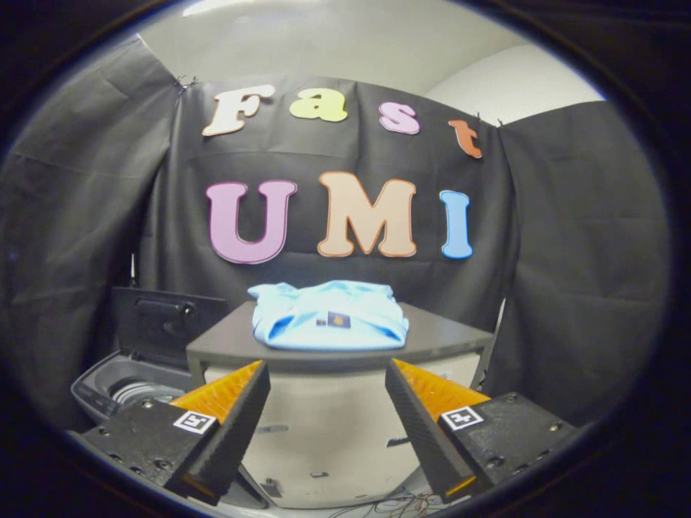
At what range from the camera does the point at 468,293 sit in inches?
33.21

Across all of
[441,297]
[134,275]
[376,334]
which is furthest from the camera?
[441,297]

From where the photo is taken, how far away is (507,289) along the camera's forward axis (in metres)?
0.966

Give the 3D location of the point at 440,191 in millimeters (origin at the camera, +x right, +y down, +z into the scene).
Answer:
(373, -303, 838)

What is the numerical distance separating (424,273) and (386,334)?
605mm

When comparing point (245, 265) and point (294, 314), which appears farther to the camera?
point (245, 265)

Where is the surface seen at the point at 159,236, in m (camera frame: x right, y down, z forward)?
(-0.595, -0.092, 0.585)

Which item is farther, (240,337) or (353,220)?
(353,220)

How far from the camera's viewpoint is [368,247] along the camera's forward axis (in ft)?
2.458

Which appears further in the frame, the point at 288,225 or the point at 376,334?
the point at 288,225

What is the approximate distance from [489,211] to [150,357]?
54.34 inches

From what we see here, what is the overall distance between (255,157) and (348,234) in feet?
1.382

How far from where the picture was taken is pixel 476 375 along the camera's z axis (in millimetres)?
272

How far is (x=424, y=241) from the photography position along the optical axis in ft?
2.664

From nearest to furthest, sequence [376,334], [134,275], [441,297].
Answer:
1. [376,334]
2. [134,275]
3. [441,297]

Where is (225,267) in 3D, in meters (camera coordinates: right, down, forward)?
(-0.369, 0.029, 0.663)

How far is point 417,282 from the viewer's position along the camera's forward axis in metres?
0.801

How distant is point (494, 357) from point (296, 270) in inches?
44.30

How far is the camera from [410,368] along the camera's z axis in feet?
0.420

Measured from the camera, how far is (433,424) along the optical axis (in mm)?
66

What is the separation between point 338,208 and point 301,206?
0.376 ft

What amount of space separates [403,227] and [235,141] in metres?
0.672

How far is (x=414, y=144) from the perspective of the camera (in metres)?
0.819
